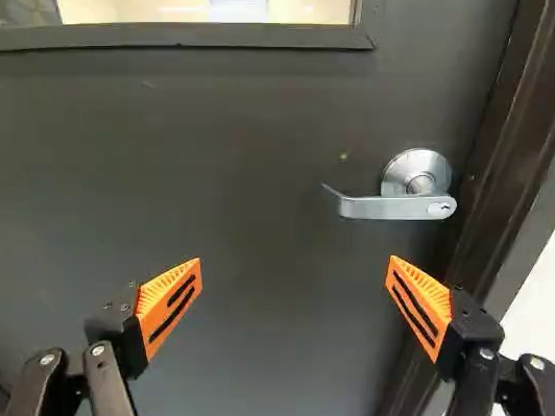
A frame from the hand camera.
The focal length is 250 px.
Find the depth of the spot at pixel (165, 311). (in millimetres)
144
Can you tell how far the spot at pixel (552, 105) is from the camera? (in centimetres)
20.1
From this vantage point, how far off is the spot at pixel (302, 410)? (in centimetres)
58.5
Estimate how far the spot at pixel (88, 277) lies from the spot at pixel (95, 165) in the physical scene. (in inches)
8.0
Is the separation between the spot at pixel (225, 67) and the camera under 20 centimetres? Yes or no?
No
